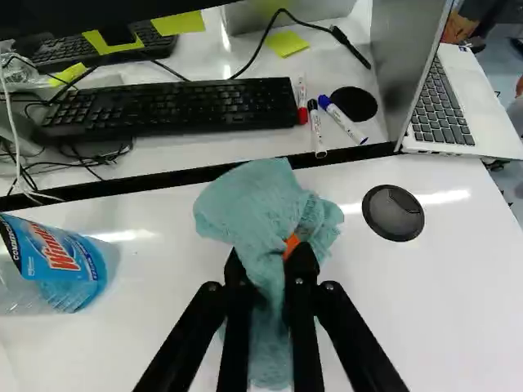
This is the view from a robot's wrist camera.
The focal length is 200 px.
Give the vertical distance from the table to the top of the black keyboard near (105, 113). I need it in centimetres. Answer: About 3.9cm
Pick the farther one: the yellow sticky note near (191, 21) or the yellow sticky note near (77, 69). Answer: The yellow sticky note near (77, 69)
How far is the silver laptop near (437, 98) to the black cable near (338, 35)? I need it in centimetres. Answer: About 25.6cm
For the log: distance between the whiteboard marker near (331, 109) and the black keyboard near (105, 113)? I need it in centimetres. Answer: About 38.5cm
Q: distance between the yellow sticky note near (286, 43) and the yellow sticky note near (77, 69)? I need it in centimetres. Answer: About 43.8cm
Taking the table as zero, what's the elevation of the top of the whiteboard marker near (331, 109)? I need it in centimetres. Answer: About 1.8cm
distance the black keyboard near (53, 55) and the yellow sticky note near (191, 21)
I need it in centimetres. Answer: About 36.9cm
